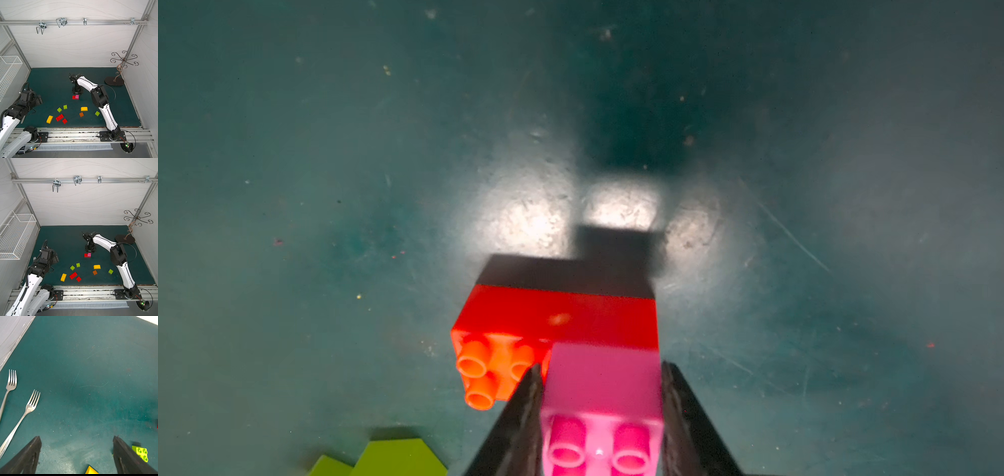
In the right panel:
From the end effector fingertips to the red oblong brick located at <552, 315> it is 2.4 cm.
